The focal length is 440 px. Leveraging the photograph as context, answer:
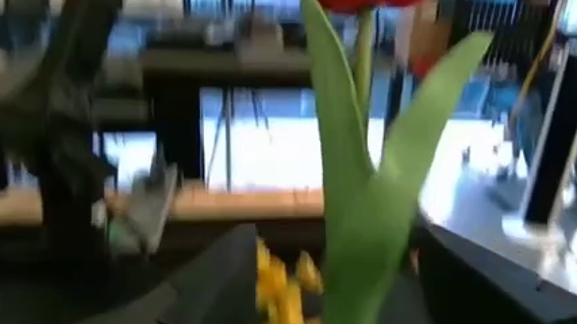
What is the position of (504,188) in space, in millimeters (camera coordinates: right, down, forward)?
(1317, 161, 2600)

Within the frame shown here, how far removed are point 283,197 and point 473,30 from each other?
1.719 metres

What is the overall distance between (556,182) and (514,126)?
1.264 ft

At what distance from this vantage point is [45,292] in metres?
0.394

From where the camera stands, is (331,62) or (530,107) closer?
(331,62)

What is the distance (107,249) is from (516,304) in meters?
0.432

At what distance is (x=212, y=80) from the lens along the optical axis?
2.317 ft

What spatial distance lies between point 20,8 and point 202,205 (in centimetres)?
250.7

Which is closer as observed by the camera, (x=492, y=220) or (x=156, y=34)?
(x=156, y=34)

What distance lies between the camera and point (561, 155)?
6.401 ft

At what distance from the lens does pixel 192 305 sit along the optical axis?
0.218ft

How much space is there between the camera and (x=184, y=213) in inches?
19.41

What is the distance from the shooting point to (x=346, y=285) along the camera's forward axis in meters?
0.122

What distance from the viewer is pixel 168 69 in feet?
2.265

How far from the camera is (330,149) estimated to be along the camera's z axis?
124mm

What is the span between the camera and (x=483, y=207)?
2390 mm

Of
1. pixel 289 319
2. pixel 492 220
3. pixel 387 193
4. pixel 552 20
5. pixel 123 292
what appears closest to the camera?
pixel 387 193

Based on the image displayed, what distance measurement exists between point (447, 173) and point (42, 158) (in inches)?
105.79

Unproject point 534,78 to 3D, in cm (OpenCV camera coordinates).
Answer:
(116.1, -39.2, 201.0)

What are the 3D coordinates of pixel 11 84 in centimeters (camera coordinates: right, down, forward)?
(-22.7, -6.4, 36.8)

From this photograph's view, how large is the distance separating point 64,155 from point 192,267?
35.1cm

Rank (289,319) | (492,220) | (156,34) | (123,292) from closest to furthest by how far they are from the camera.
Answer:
(289,319) → (123,292) → (156,34) → (492,220)
